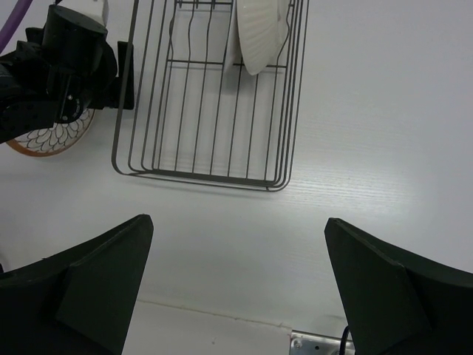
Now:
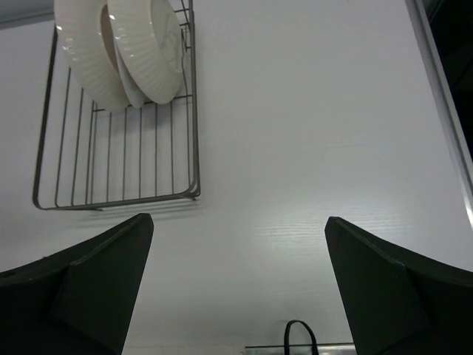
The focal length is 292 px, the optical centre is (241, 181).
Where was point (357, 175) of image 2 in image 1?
[440, 197]
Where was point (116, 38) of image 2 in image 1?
[240, 2]
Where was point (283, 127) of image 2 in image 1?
[376, 126]
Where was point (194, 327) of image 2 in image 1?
[246, 303]
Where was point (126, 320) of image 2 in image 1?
on the gripper
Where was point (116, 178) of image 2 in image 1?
[187, 141]
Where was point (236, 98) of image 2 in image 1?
[331, 80]
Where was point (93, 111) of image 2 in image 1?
[168, 57]
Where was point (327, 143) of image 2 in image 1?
[419, 155]
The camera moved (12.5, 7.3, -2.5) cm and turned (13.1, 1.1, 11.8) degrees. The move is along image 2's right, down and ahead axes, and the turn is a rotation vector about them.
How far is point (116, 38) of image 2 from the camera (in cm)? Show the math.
In image 1: (240, 2)
Lens distortion: small
With the camera's turn undone = (240, 2) rotated by (-13.1, -1.1, -11.8) degrees = (208, 87)
Shift in x = 208 − 116 = 92 px
Pixels from centre = 208 − 241 = -33 px
Depth = (focal length × move right − pixels from centre × move ahead) ÷ shift = (292 × 12.5 − (-33) × (-2.5)) ÷ 92 = (3650 − 82.5) ÷ 92 = 3567.5 ÷ 92 = 38.8 cm
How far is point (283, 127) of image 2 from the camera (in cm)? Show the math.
In image 1: (376, 126)
Lens distortion: small
With the camera's turn undone = (376, 126) rotated by (-13.1, -1.1, -11.8) degrees = (359, 168)
Shift in x = 359 − 283 = 76 px
Pixels from centre = 359 − 241 = 118 px
Depth = (focal length × move right − pixels from centre × move ahead) ÷ shift = (292 × 12.5 − 118 × (-2.5)) ÷ 76 = (3650 − (-295)) ÷ 76 = 3945 ÷ 76 = 51.9 cm
